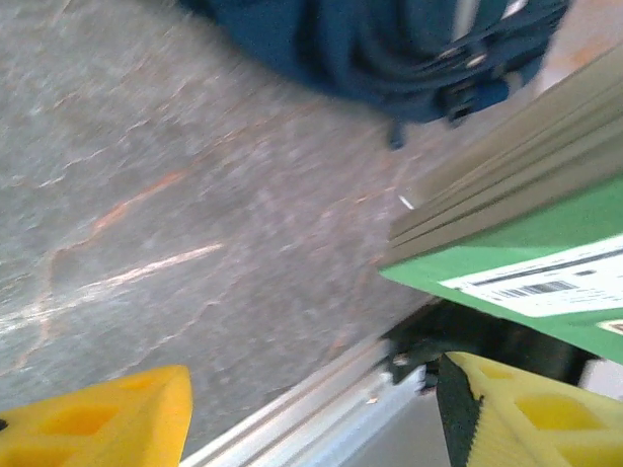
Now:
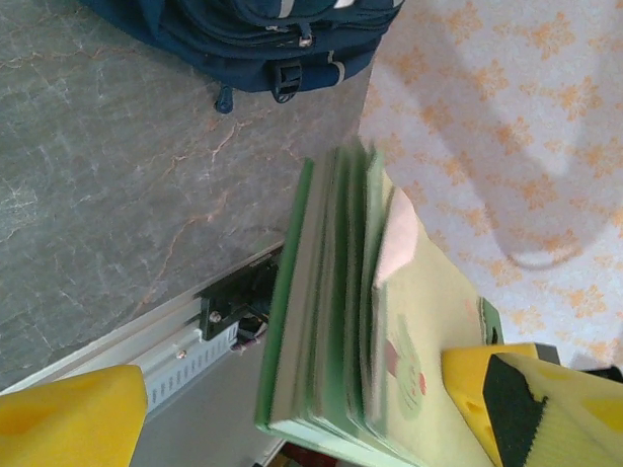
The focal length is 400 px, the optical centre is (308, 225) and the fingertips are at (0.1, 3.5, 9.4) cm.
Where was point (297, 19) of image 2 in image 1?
[470, 38]
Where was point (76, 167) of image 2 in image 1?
[276, 220]
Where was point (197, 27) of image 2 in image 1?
[377, 69]
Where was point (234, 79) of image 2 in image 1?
[409, 113]
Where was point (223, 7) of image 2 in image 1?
[402, 43]
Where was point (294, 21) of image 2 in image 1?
[466, 41]
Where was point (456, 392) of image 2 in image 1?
out of view
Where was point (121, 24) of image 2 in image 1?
[308, 83]
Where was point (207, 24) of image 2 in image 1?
[387, 64]
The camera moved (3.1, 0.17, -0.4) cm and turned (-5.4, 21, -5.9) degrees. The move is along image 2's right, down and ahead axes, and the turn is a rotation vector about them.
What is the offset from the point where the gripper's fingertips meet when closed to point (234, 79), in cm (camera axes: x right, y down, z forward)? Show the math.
Same point in image 1: (409, 113)
Lens distortion: small
Without the rotation = (409, 113) rotated by (5.4, -21, 5.9) degrees = (274, 78)
Parallax in x = 274 - 234 = 40 px
Pixels from centre = 274 - 308 = -34 px
Depth = (focal length · move right - pixels from centre · move ahead) / parallax = (400 · 3.1 - (-34) · (-0.4)) / 40 = (1240 - 13.6) / 40 = 1226.4 / 40 = 30.7 cm
Right of the camera = (x - centre x) · depth / focal length = (234 - 308) · 30.7 / 400 = -5.7 cm
Down from the camera = (y - centre y) · depth / focal length = (79 - 225) · 30.7 / 400 = -11.2 cm
Offset = (right, down, depth) - fingertips = (-5.7, -11.2, 30.7) - (0.1, 3.5, 9.4) = (-5.8, -14.7, 21.3) cm
Between the fingers? no
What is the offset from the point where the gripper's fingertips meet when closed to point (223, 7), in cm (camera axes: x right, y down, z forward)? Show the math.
Same point in image 1: (402, 43)
Lens distortion: small
Without the rotation = (402, 43) rotated by (5.4, -21, 5.9) degrees = (275, 4)
Parallax in x = 275 - 223 = 52 px
Pixels from centre = 275 - 308 = -33 px
Depth = (focal length · move right - pixels from centre · move ahead) / parallax = (400 · 3.1 - (-33) · (-0.4)) / 52 = (1240 - 13.2) / 52 = 1226.8 / 52 = 23.6 cm
Right of the camera ≈ -5.1 cm
Down from the camera ≈ -13.0 cm
Offset = (right, down, depth) - fingertips = (-5.1, -13.0, 23.6) - (0.1, 3.5, 9.4) = (-5.2, -16.5, 14.2) cm
Between the fingers? no
